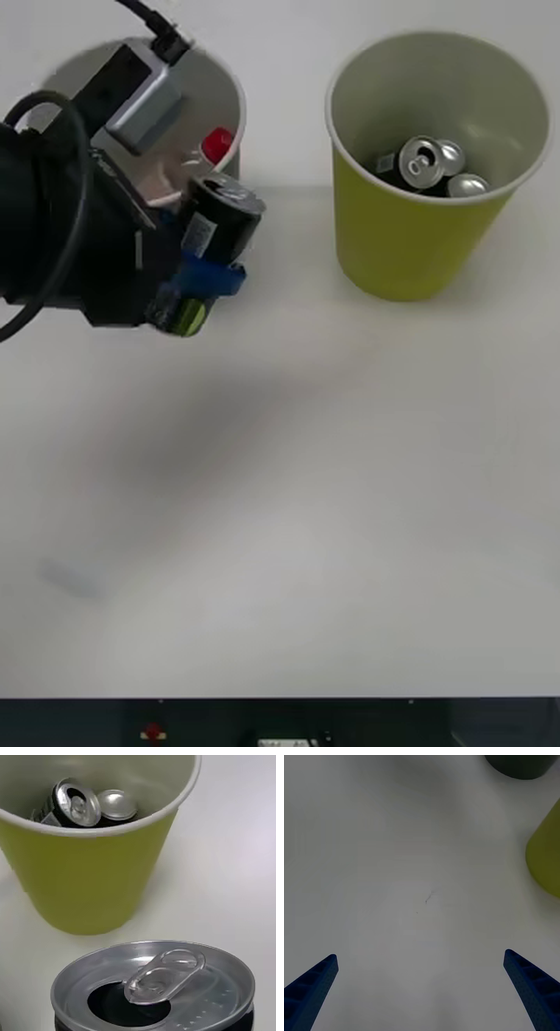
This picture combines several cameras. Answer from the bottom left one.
the point at <232, 811> further from lens than the point at <36, 892>
Return JSON.
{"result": true}
Which is the more distant of the point at <117, 777> and the point at <95, 897>? Return JSON.
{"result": "point at <117, 777>"}
Report the depth value at the point at <130, 897>. Report lengths in centimeters. Return JSON.
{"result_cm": 40.2}
Between the point at <36, 965> and the point at <179, 764>, which is at greater depth? Return JSON.
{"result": "point at <36, 965>"}
If you measured straight from the point at <117, 777> to the point at <232, 811> with a ruler, what would you get in centimeters? Return JSON.
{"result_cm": 25.7}
How far would I have to move to get from the point at <130, 897> to the point at <36, 892> in a straight line in centimeters? Return JSON.
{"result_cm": 10.3}
